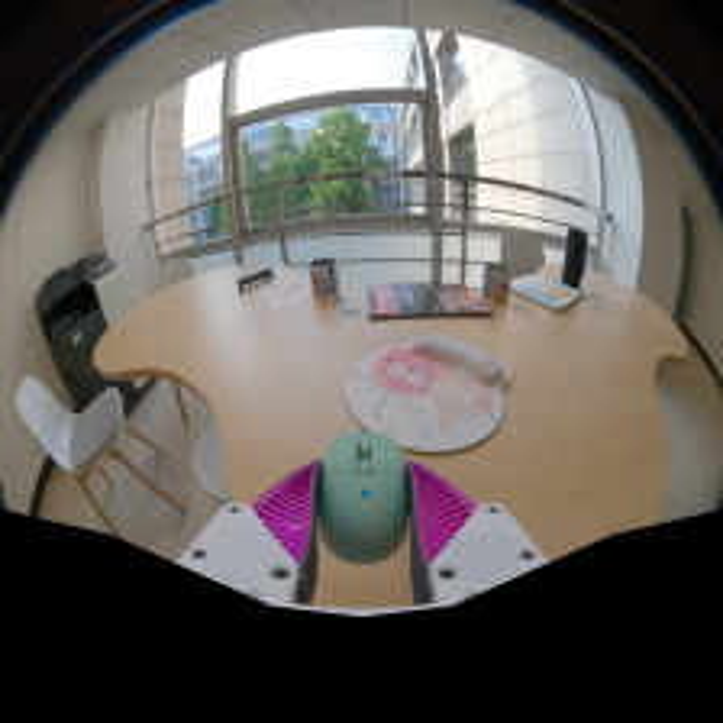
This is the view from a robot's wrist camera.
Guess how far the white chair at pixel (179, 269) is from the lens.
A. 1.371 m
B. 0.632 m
A. 1.371 m
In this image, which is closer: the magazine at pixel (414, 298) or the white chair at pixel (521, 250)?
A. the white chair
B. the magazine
B. the magazine
